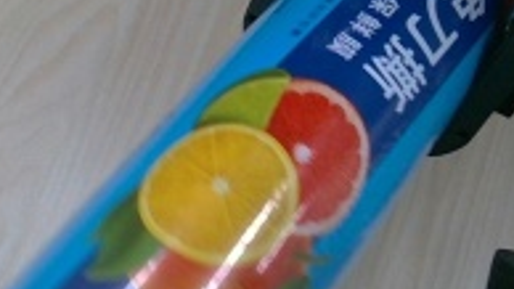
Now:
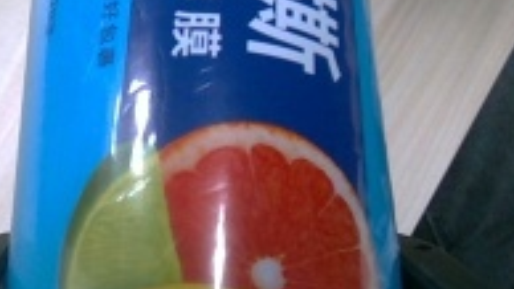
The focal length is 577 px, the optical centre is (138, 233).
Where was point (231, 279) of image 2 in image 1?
moved
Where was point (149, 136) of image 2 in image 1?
moved
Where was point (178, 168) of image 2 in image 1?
moved
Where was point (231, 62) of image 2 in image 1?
moved
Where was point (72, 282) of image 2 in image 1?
moved
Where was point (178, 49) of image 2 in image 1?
moved
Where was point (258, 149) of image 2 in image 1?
moved
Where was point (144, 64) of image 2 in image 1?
moved
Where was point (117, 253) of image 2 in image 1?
moved
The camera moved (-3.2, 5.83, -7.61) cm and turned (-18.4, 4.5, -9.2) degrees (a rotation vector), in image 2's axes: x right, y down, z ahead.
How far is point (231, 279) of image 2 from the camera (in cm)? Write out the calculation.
Match in image 1: it moved, so can't triangulate
Estimated depth ≈ 6.6 cm
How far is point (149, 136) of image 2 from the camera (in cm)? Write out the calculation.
Match in image 1: it moved, so can't triangulate
Estimated depth ≈ 7.1 cm
